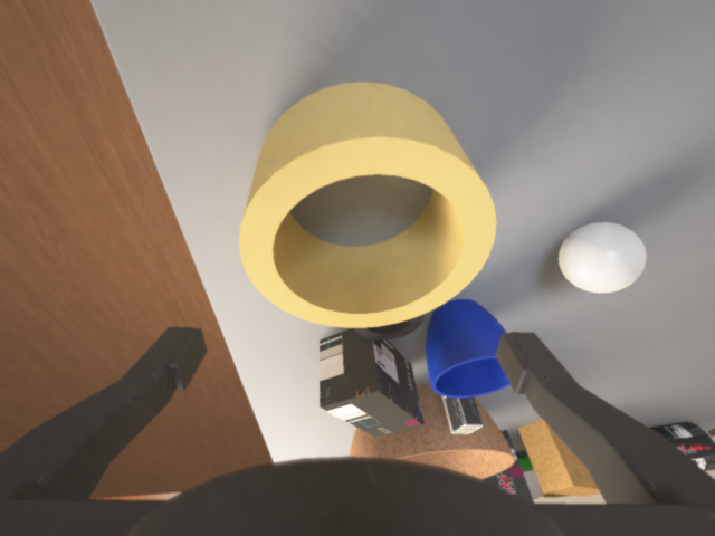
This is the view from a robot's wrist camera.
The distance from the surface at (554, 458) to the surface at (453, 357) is 14.0 inches.
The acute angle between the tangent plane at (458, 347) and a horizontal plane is 87°.
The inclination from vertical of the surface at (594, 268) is 41°.
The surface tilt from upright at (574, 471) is 0°.
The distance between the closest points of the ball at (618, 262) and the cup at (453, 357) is 1.9 inches.
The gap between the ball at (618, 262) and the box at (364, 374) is 5.1 inches.
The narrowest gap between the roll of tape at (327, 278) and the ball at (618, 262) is 2.8 inches.
